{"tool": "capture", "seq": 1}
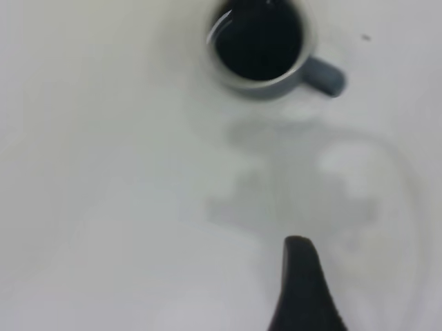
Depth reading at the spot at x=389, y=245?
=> 41.9 cm.
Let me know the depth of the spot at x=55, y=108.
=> 44.1 cm.
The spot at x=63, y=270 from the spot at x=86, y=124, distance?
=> 16.2 cm.
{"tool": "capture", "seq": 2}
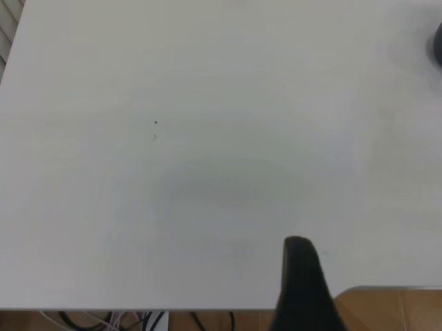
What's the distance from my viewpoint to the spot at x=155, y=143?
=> 55.0 cm.
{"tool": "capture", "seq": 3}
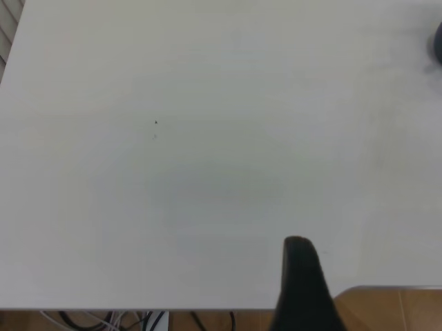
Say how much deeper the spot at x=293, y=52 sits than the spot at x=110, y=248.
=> 11.5 cm.
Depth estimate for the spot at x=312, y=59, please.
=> 60.2 cm.
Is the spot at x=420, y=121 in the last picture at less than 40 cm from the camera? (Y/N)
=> N.
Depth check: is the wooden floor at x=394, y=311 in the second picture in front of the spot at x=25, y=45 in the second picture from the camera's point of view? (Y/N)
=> N.
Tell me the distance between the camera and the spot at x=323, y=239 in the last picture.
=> 49.4 cm.
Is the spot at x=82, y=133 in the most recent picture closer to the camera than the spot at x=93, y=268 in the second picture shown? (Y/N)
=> N.
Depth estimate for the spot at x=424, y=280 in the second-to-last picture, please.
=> 47.3 cm.
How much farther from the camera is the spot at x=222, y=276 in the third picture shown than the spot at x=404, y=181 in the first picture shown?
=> 6.9 cm.
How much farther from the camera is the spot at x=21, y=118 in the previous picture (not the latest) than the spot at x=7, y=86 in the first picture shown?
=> 12.3 cm.
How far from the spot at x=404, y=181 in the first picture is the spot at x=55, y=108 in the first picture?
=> 35.7 cm.
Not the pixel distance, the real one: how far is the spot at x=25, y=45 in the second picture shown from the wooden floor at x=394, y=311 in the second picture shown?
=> 124.0 cm.
